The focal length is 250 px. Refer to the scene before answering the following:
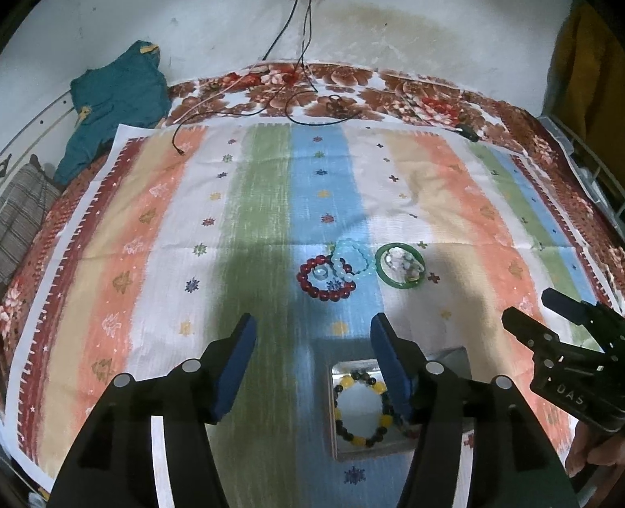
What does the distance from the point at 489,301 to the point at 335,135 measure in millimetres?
467

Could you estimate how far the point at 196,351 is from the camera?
24.8 cm

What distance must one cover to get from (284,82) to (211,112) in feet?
0.907

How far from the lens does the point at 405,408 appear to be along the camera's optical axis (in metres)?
0.068

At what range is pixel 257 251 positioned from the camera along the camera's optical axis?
337mm

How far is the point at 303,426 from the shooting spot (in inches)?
8.26

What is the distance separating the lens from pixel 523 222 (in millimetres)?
412

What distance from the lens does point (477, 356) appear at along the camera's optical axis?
251mm

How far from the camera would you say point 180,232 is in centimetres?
35.0

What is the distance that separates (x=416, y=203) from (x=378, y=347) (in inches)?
14.12

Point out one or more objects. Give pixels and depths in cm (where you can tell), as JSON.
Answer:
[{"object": "yellow-and-black bracelet", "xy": [363, 413]}, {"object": "tin", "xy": [389, 451], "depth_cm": 15.5}, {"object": "red bracelet", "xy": [326, 276]}, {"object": "striped cloth", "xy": [145, 242], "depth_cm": 33.6}, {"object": "green bangle", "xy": [399, 266]}, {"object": "pale blue bracelet", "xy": [351, 260]}]

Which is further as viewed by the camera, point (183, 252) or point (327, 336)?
point (183, 252)

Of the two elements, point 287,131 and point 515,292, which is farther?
point 287,131

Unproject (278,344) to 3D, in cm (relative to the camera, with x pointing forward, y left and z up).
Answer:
(26.3, 3.8, -10.0)

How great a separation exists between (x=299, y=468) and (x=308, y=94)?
852 millimetres

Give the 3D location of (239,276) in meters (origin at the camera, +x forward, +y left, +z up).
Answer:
(0.311, 0.094, -0.029)

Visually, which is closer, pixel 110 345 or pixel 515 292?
pixel 110 345

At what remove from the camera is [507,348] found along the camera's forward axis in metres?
0.254
